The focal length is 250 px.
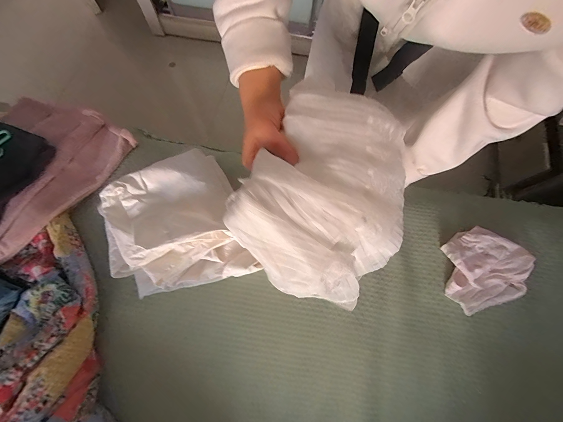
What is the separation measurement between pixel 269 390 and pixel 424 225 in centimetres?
51.3

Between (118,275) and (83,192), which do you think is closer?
(118,275)

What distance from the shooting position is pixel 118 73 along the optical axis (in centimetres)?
163.2

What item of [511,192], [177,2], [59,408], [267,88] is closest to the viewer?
[267,88]

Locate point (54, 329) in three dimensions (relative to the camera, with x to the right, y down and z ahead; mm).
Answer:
(-397, 207, 432)

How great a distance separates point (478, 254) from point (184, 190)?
671 millimetres

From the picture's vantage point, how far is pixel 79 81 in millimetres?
1454

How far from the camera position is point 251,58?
0.943 ft

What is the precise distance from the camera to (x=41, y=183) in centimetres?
54.4

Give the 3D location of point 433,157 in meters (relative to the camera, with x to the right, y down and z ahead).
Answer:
(0.231, -0.081, 0.375)

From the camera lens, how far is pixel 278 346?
0.526 m

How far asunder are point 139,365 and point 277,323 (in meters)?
0.297

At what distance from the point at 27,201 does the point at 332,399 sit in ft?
2.505

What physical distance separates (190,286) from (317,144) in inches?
17.25

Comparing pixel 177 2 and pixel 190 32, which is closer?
pixel 177 2

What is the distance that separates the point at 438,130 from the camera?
348mm

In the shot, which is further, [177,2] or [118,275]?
[177,2]

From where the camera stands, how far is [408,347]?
0.524m

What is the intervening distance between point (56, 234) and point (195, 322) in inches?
13.62

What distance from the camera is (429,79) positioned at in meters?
0.449

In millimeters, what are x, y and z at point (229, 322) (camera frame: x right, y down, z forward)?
(-112, 239, 530)

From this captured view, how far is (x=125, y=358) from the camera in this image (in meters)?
0.512

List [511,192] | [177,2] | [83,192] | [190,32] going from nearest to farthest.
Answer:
[83,192], [511,192], [177,2], [190,32]
